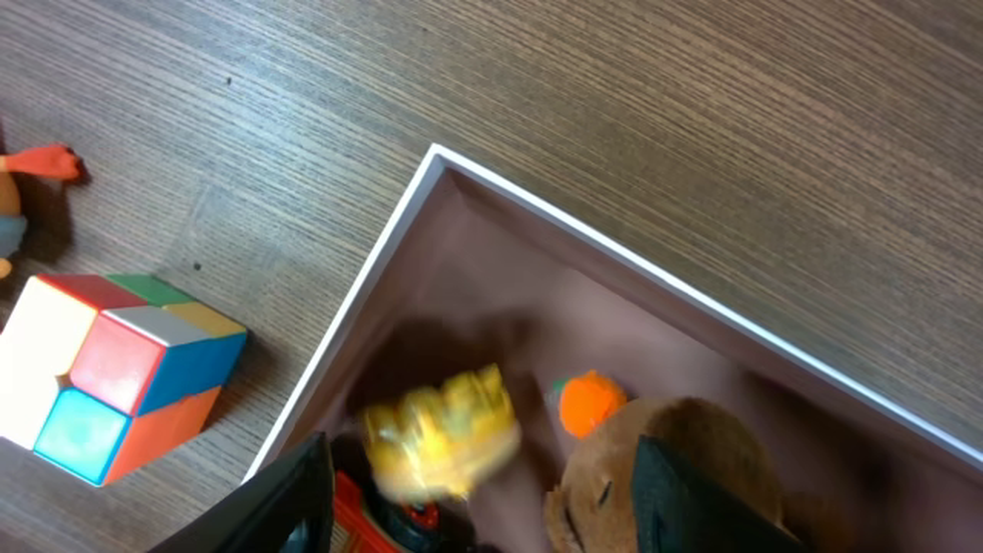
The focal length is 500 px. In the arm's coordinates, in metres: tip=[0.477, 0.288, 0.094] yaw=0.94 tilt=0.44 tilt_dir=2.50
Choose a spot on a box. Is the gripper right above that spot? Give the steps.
Box: pixel (496, 283)
Spot straight below the gripper: (486, 372)
Error right in the image ≈ 0.003 m
Error up in the image ≈ 0.033 m
Image right, in the arm's axes = (cos(yaw), sin(yaw)) = (cos(0.94), sin(0.94)) = (0.590, 0.808)
Image up, in the arm's axes = (-sin(yaw), cos(yaw)) = (-0.808, 0.590)
Move = error right × image right + error up × image up = 0.003 × (0.590, 0.808) + 0.033 × (-0.808, 0.590) = (-0.025, 0.022) m
New position = tip + move = (0.477, 0.288) + (-0.025, 0.022) = (0.452, 0.310) m
Length of the move = √((-0.025)² + 0.022²) = 0.033 m
Lined up (within 0.02 m)? 0.033 ≥ 0.02, so no
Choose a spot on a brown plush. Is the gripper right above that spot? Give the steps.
Brown plush: pixel (589, 506)
Spot straight below the gripper: (486, 372)
Error right in the image ≈ 0.028 m
Error up in the image ≈ -0.029 m
Image right, in the arm's axes = (cos(yaw), sin(yaw)) = (cos(0.94), sin(0.94)) = (0.590, 0.808)
Image up, in the arm's axes = (-sin(yaw), cos(yaw)) = (-0.808, 0.590)
Move = error right × image right + error up × image up = 0.028 × (0.590, 0.808) + (-0.029) × (-0.808, 0.590) = (0.040, 0.006) m
New position = tip + move = (0.477, 0.288) + (0.040, 0.006) = (0.517, 0.294) m
Length of the move = √(0.040² + 0.006²) = 0.040 m
Lined up (within 0.02 m)? 0.040 ≥ 0.02, so no
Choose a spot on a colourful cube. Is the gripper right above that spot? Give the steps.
Colourful cube: pixel (120, 352)
Spot straight below the gripper: (486, 372)
Error right in the image ≈ -0.112 m
Error up in the image ≈ 0.011 m
Image right, in the arm's axes = (cos(yaw), sin(yaw)) = (cos(0.94), sin(0.94)) = (0.590, 0.808)
Image up, in the arm's axes = (-sin(yaw), cos(yaw)) = (-0.808, 0.590)
Move = error right × image right + error up × image up = -0.112 × (0.590, 0.808) + 0.011 × (-0.808, 0.590) = (-0.075, -0.084) m
New position = tip + move = (0.477, 0.288) + (-0.075, -0.084) = (0.402, 0.204) m
Length of the move = √((-0.075)² + (-0.084)²) = 0.113 m
Lined up (within 0.02 m)? 0.113 ≥ 0.02, so no
